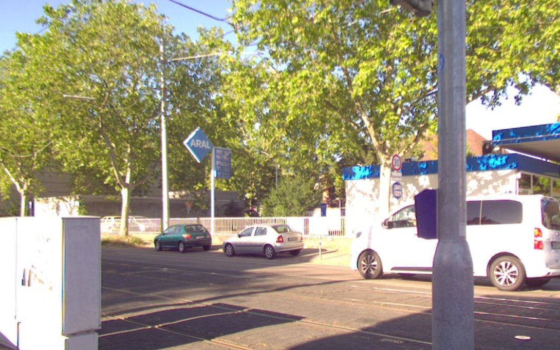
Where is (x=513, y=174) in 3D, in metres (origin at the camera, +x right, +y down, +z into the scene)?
(10.42, -0.01, 22.19)

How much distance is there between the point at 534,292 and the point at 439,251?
80.9 inches

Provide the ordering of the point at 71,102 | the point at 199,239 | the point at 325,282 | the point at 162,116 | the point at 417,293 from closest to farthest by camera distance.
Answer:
the point at 417,293 → the point at 325,282 → the point at 199,239 → the point at 71,102 → the point at 162,116

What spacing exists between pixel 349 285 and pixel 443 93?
9.10 meters

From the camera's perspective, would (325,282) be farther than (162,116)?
No

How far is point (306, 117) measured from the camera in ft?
72.6

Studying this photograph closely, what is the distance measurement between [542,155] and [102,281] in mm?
26828

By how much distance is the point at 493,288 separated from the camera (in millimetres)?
10343

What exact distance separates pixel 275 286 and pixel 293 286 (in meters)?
0.38

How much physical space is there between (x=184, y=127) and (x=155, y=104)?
729 cm

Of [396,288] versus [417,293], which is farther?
[396,288]

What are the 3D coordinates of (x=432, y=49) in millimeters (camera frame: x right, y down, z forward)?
(554, -441, 1851)

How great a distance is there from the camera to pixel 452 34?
185 cm

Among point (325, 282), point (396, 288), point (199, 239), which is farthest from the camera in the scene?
point (199, 239)

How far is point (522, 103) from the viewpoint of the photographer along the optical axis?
66.3 ft

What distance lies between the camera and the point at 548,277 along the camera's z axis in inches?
356

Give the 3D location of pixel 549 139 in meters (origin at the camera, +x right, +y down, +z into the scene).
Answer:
(11.45, -1.45, 21.09)

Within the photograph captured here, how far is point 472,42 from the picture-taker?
1873 mm

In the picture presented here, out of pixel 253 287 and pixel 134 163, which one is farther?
pixel 134 163

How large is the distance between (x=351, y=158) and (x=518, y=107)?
134 ft

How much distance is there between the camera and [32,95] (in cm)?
2902

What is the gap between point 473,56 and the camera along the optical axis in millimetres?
1880

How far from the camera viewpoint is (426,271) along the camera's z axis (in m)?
10.8
